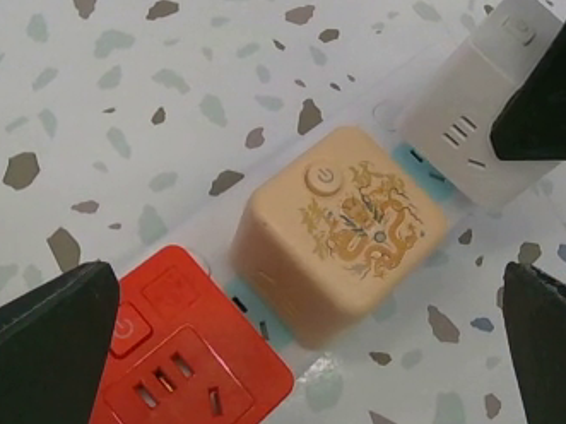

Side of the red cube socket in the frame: left.
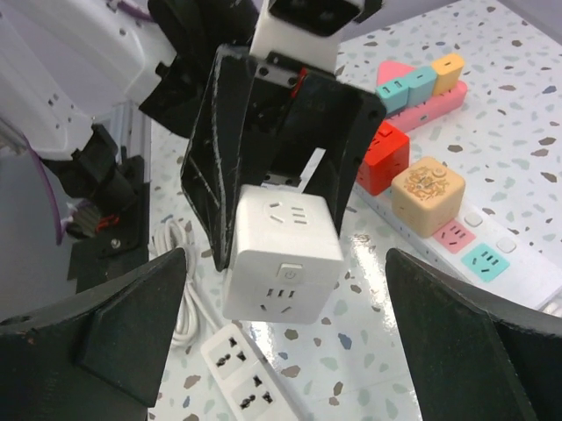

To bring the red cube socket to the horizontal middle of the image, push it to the left.
